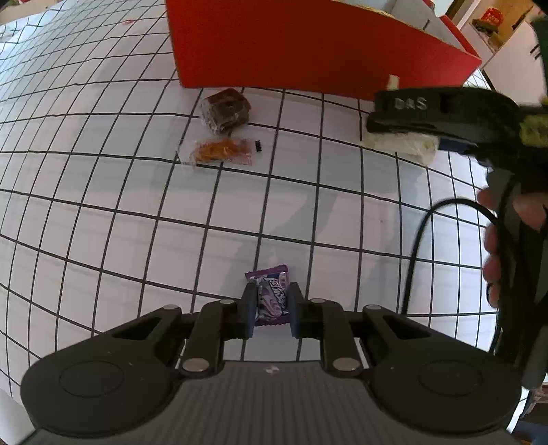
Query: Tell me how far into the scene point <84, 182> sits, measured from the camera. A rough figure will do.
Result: Around 18cm.
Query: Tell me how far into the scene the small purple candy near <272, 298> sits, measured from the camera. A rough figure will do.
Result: Around 15cm.
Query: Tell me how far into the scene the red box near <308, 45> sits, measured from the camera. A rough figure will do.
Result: Around 16cm.
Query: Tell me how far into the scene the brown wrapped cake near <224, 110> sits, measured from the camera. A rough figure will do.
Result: Around 18cm.
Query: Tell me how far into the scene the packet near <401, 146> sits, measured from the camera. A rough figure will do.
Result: Around 19cm.
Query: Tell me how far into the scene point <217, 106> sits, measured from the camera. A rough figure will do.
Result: Around 18cm.
